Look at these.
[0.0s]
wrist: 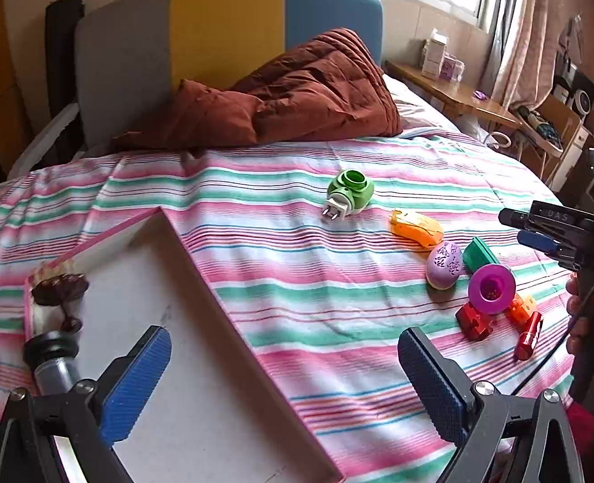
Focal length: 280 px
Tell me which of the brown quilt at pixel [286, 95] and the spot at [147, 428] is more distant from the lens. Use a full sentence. Of the brown quilt at pixel [286, 95] and the spot at [147, 428], the camera is farther from the brown quilt at pixel [286, 95].
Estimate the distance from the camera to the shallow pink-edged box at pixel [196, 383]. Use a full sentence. Looking through the camera, the shallow pink-edged box at pixel [196, 383] is about 18.4 cm away.
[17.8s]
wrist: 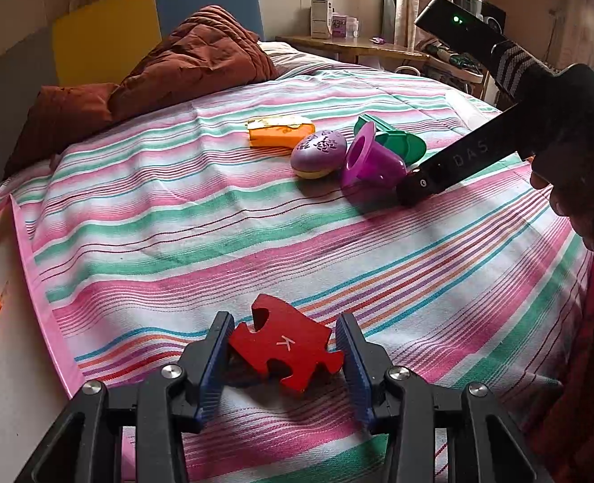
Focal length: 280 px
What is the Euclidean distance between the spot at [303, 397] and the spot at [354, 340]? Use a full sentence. The real-world distance between the spot at [303, 397] and the spot at [354, 340] is approximately 3.4 cm.
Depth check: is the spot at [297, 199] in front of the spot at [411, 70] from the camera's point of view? yes
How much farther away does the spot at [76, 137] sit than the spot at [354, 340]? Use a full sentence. Depth-wise, the spot at [76, 137] exceeds the spot at [354, 340] by 19.4 cm.
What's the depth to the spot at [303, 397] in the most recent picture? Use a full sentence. The range from the camera to the spot at [303, 397] in the most recent picture is 10.2 cm.
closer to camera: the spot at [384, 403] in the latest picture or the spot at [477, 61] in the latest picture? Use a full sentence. Of the spot at [384, 403] in the latest picture and the spot at [477, 61] in the latest picture, the camera is closer to the spot at [384, 403] in the latest picture.
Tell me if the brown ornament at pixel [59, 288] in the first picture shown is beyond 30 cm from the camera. no
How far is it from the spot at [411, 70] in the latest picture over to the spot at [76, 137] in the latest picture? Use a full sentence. The distance of the spot at [411, 70] in the latest picture from the spot at [76, 137] in the latest picture is about 110.9 cm.
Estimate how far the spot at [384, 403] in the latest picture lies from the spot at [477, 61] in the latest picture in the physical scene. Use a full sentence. Between the spot at [477, 61] in the latest picture and the spot at [384, 403] in the latest picture, the distance is 16.4 cm.
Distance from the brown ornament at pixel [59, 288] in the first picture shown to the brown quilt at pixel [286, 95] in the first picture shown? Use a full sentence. As the crow flies, the brown quilt at pixel [286, 95] in the first picture shown to the brown ornament at pixel [59, 288] in the first picture shown is 43.1 cm.
